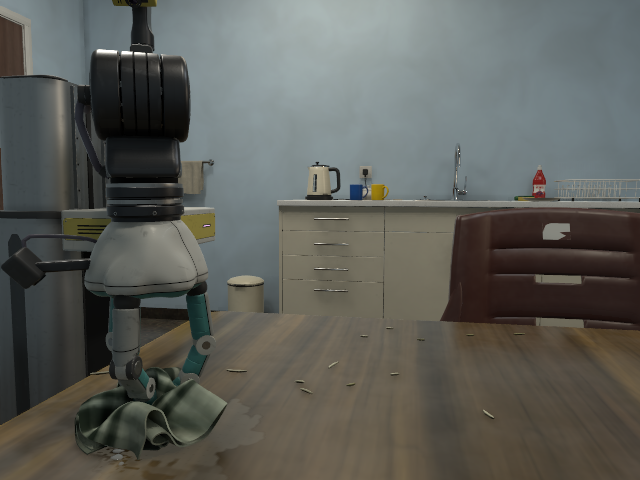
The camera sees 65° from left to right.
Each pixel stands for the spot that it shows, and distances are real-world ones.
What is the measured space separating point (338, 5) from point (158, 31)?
1.317 metres

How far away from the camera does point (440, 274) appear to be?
9.227 feet

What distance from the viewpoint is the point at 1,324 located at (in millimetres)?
1127

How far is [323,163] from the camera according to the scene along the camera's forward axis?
3472 mm

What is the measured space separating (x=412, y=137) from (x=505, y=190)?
27.62 inches

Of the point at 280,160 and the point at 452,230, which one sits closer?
the point at 452,230

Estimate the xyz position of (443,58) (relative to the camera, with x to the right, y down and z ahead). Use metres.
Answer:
(0.809, -1.189, 3.270)

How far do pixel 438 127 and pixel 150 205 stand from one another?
3.153 meters

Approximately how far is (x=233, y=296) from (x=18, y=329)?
7.213ft

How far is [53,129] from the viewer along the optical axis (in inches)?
43.60

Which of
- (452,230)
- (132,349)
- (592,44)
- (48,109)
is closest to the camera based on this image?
(132,349)

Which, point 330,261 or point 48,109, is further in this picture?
point 330,261

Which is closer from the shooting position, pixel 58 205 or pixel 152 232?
pixel 152 232

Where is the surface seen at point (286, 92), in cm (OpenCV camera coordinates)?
(-23.3, -102.8, 347.7)

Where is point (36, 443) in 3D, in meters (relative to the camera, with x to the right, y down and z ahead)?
(-0.212, 0.152, 0.373)

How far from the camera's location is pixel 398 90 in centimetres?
333.9

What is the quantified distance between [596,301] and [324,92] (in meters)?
2.719

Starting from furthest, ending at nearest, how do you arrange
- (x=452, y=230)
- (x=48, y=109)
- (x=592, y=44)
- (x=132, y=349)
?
(x=592, y=44) > (x=452, y=230) > (x=48, y=109) > (x=132, y=349)

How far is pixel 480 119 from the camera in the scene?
10.698 ft

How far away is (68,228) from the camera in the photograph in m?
1.090

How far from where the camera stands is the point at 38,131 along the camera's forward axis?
1097mm

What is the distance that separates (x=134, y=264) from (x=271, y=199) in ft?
10.546

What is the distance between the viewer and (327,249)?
2918 millimetres
